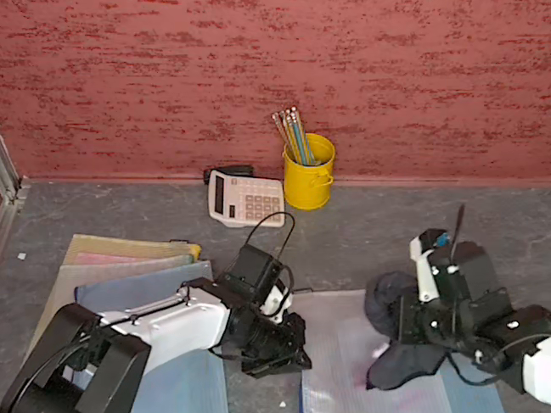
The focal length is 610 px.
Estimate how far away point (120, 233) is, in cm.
115.2
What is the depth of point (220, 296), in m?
0.723
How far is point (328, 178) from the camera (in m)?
1.134
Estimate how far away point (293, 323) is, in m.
0.866
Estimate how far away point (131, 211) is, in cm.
119.2
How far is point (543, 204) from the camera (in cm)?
121.1
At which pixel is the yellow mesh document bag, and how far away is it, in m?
(99, 248), 1.133 m
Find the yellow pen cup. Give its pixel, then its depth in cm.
(307, 186), 114.7 cm
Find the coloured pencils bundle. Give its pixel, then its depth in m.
(301, 150), 1.133 m
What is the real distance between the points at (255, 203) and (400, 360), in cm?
45.5
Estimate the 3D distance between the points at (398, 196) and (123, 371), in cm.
81.6
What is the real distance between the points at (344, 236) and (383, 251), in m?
0.080
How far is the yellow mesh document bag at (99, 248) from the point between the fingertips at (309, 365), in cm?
45.9
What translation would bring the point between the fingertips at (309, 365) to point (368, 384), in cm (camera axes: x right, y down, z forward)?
8.4, 1.9, -3.9
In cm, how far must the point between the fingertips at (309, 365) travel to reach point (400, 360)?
15.4
